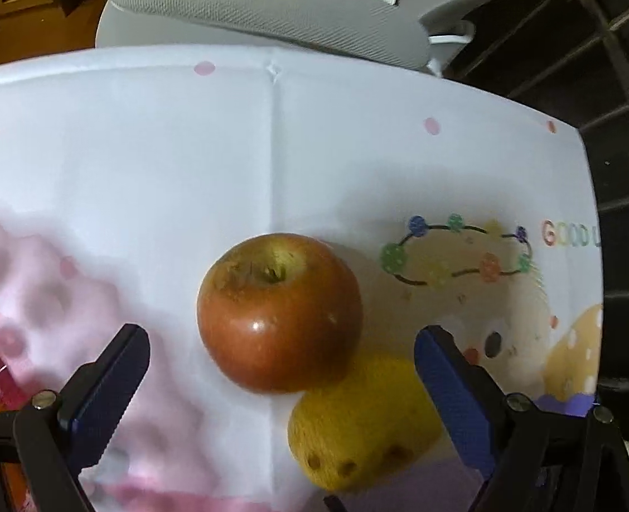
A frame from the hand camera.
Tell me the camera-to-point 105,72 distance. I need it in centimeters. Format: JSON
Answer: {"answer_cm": 15.6}
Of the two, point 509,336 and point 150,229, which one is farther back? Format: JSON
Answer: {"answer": "point 509,336"}
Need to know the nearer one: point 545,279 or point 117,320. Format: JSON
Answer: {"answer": "point 117,320"}
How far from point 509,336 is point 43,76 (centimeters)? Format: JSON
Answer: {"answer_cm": 36.0}
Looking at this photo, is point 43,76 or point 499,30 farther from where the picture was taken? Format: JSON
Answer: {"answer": "point 499,30"}
